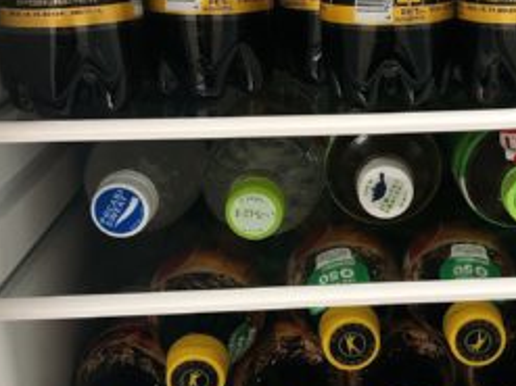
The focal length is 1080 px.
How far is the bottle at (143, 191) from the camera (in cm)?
64.4
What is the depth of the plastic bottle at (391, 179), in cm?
66.8
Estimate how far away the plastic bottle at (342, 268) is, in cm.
65.2
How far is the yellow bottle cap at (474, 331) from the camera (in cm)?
55.4
